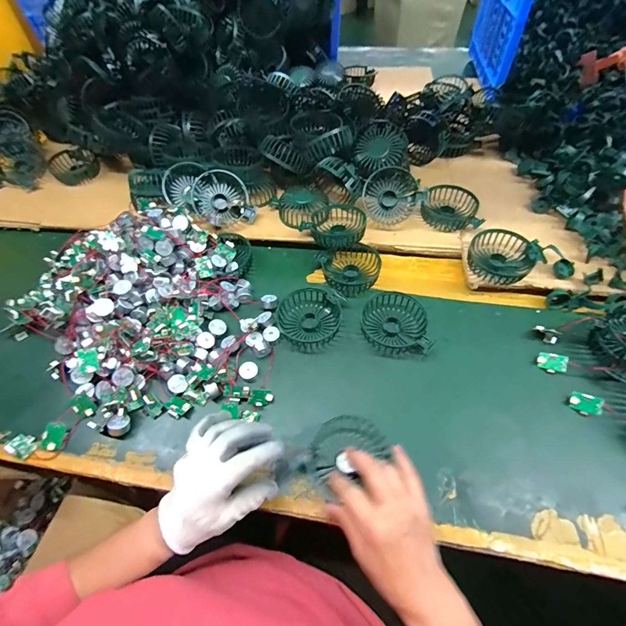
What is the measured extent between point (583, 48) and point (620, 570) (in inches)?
39.54

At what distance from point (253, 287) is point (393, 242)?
236 millimetres

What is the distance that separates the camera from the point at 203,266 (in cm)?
50.5

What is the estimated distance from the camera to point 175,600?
282mm

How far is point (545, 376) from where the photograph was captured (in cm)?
43.1

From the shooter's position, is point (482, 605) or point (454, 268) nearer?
point (454, 268)

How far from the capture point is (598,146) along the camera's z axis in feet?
2.01

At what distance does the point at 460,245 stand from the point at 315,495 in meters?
0.42

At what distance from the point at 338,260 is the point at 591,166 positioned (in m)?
0.45

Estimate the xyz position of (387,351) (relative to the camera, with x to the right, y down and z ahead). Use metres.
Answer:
(0.100, 0.051, 0.456)

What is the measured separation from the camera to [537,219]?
574 mm

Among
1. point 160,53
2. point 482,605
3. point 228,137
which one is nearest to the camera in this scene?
point 228,137

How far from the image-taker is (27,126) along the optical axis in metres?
0.72

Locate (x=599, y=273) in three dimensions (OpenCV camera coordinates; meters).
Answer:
(0.398, -0.055, 0.473)

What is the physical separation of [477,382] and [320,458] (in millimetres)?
229

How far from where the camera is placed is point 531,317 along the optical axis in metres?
0.49

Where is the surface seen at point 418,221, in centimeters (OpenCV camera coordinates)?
(17.4, -15.2, 56.5)

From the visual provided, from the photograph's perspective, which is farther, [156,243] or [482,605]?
[482,605]

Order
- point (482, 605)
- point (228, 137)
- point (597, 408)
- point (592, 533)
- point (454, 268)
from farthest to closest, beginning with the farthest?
point (482, 605) > point (228, 137) > point (454, 268) > point (597, 408) > point (592, 533)

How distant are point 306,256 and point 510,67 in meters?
0.61

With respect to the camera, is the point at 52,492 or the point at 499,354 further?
the point at 52,492

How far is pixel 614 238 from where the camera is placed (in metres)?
0.51

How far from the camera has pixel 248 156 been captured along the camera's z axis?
621 millimetres
